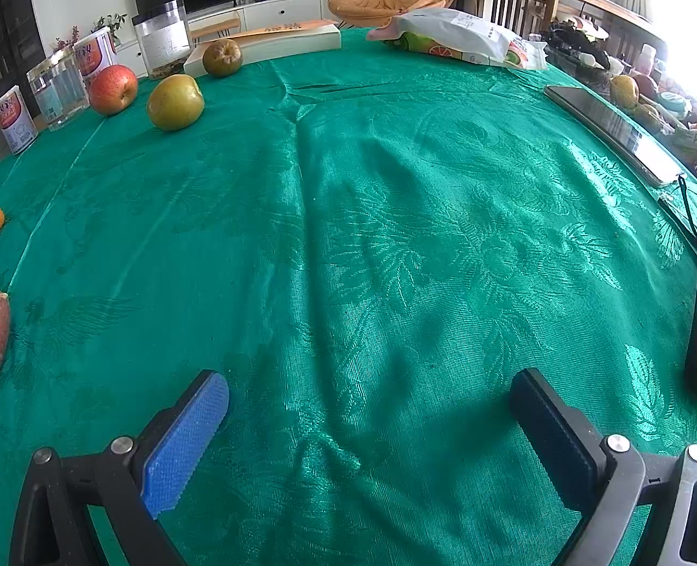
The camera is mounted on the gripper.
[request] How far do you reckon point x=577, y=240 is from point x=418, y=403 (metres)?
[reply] 0.123 metres
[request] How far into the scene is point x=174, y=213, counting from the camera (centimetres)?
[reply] 17.8 centimetres
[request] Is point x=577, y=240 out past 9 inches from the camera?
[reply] no
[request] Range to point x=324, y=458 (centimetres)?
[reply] 10.0 centimetres
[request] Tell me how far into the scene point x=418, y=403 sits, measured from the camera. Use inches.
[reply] 4.3 inches
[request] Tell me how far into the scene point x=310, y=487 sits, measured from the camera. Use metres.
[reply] 0.094 metres
